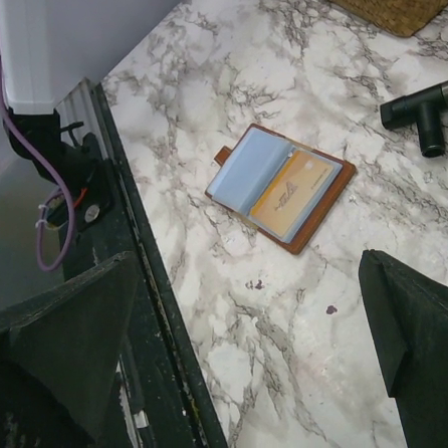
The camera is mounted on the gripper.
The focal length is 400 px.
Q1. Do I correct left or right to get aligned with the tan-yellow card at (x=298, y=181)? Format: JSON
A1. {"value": "right"}

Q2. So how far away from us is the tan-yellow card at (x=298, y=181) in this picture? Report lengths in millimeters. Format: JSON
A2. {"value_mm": 397}

